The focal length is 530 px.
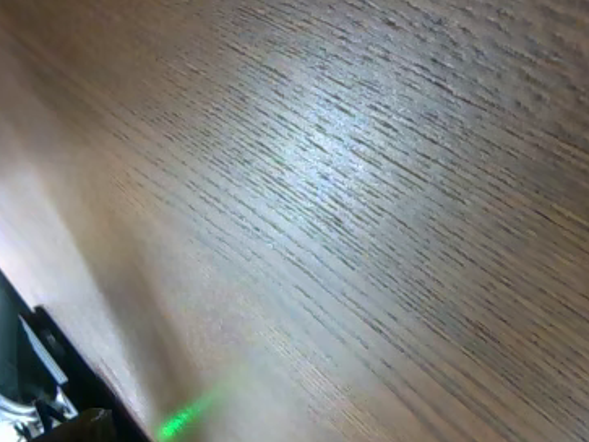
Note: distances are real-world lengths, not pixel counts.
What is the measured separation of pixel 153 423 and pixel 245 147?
1.028 feet

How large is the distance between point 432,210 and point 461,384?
4.4 centimetres

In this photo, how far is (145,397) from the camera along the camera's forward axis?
380mm

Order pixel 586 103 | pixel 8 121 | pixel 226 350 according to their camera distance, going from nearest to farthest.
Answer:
1. pixel 586 103
2. pixel 226 350
3. pixel 8 121

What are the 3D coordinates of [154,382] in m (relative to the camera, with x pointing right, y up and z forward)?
(-0.087, -0.102, 0.341)

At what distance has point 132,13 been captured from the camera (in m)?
0.169

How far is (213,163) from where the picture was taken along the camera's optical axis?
0.548 ft

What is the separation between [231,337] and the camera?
213 mm

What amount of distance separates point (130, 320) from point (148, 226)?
0.361 ft

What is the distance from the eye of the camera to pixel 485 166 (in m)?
0.091

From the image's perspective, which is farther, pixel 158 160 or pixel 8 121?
pixel 8 121

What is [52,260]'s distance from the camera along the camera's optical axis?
416mm

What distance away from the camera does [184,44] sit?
15.3cm

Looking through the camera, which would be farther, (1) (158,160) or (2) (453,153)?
(1) (158,160)

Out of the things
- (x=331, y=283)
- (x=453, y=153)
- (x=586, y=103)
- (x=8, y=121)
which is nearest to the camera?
(x=586, y=103)

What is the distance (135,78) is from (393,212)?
11.1cm

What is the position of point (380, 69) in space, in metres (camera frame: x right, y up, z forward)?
(0.017, 0.029, 0.102)

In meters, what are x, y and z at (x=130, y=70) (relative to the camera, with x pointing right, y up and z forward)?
(-0.053, 0.050, 0.186)

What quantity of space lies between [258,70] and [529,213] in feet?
0.245

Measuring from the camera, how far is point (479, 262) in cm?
10.1

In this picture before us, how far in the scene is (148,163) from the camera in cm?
20.5

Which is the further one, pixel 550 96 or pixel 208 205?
pixel 208 205

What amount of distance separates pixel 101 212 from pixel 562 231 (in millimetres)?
234
